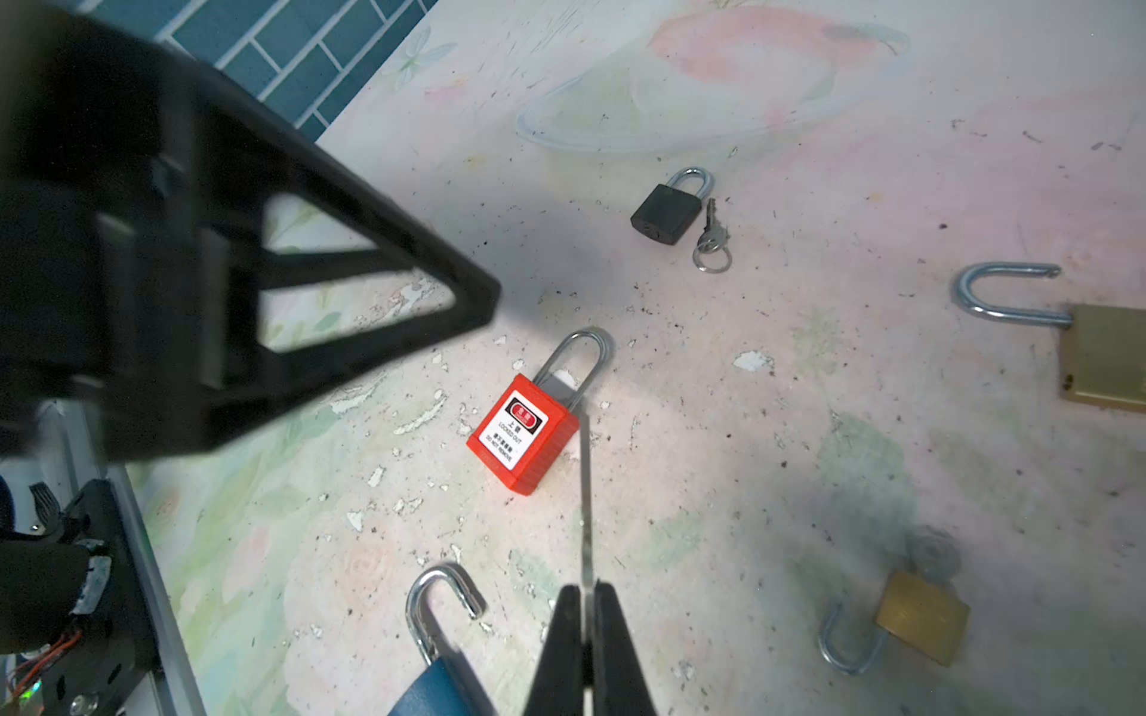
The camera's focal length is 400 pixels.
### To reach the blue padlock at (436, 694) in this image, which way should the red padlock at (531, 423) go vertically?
Down.

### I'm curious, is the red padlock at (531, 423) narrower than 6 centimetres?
Yes.

